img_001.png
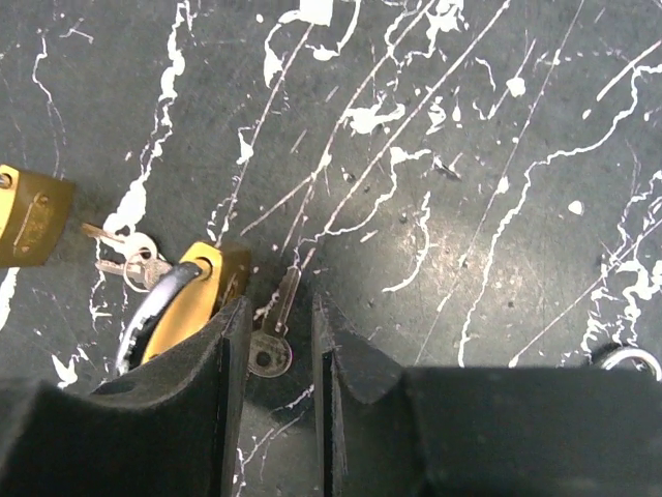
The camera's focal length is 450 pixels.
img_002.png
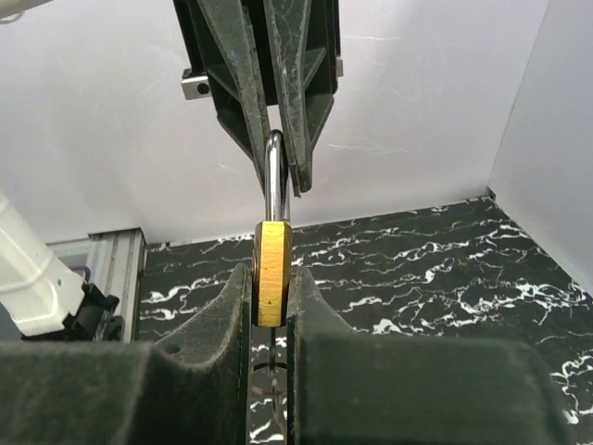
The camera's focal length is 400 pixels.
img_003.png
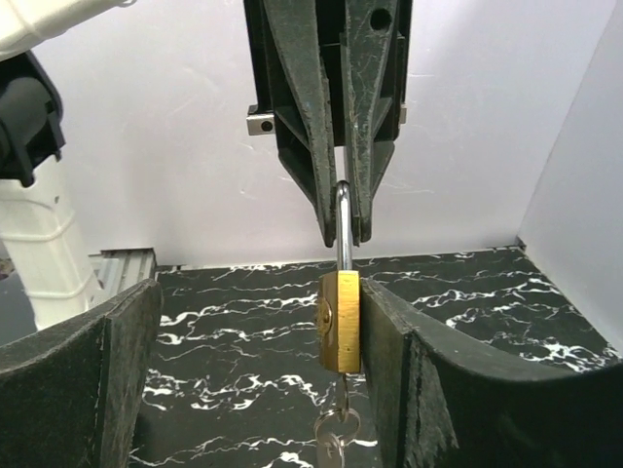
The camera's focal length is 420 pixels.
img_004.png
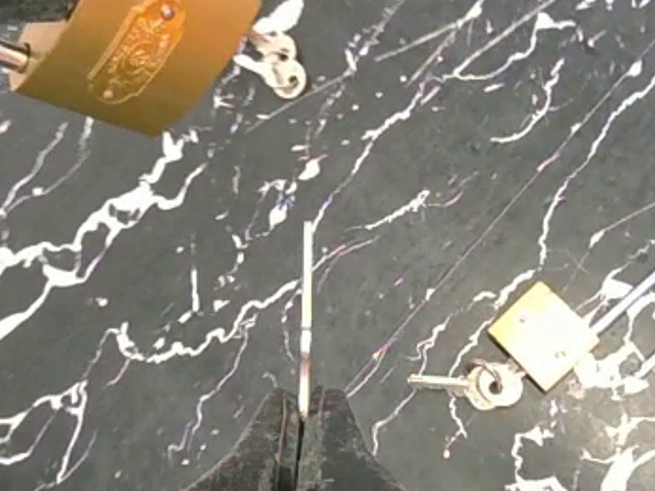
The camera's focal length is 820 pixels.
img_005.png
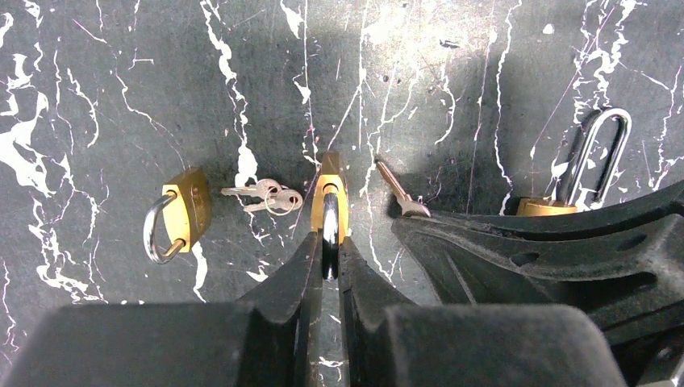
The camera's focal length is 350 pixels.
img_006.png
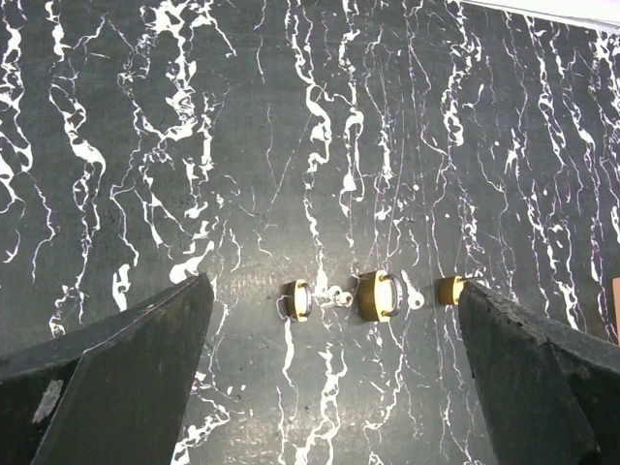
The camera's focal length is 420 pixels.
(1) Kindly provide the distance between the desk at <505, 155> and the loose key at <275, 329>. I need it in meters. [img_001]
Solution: 0.107 m
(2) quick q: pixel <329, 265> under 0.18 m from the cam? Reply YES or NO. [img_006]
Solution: NO
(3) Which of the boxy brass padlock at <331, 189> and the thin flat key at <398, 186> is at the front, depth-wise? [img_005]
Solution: The boxy brass padlock
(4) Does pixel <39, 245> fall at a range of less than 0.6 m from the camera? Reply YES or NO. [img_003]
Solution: YES
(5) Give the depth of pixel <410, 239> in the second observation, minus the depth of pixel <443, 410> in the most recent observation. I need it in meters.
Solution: 0.321 m
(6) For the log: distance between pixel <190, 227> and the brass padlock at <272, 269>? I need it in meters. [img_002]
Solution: 0.680 m
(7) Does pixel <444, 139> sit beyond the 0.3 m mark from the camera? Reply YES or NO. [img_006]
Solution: YES
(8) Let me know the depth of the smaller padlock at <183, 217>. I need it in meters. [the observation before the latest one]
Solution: 0.170 m
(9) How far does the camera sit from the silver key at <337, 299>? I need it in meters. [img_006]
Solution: 0.413 m
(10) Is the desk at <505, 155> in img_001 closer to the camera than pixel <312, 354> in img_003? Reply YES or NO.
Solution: YES
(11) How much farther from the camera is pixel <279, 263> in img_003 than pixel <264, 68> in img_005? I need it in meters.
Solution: 0.599 m
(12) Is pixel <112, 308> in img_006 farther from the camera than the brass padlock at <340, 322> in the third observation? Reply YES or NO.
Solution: YES
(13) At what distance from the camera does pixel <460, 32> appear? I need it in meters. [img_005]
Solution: 0.169 m
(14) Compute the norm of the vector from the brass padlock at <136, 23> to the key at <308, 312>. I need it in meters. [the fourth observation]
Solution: 0.151 m
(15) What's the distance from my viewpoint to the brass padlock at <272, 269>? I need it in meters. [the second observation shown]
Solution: 0.120 m
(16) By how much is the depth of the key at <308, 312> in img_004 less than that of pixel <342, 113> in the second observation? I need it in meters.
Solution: 0.395 m
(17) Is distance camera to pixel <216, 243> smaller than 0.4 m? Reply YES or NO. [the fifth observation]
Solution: YES
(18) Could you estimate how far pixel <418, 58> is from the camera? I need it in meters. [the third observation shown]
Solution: 0.655 m
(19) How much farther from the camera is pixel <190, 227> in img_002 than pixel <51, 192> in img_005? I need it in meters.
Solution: 0.572 m
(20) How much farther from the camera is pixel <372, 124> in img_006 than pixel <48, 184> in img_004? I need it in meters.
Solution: 0.102 m
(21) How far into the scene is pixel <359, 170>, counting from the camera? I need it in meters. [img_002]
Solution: 0.791 m
